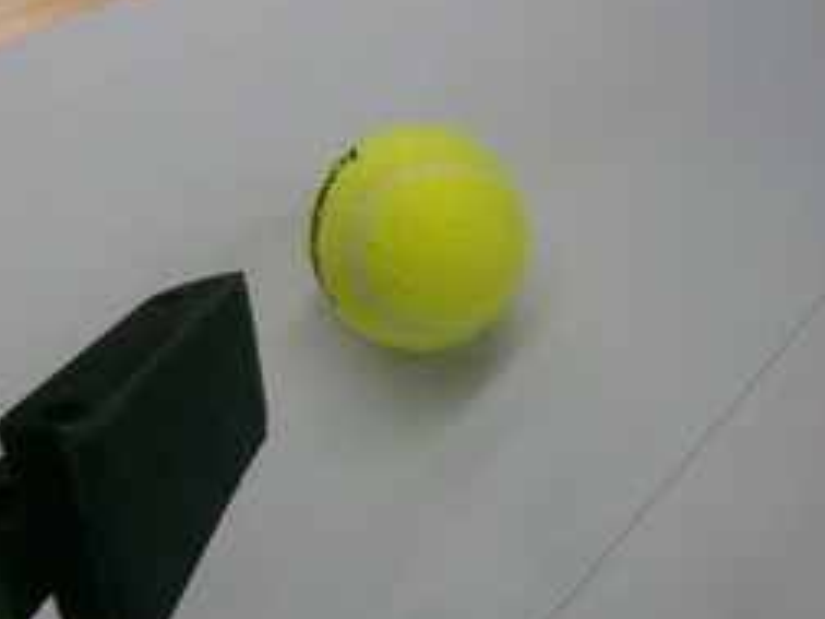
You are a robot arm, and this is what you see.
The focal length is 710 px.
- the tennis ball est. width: 61 mm
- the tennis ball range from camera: 188 mm
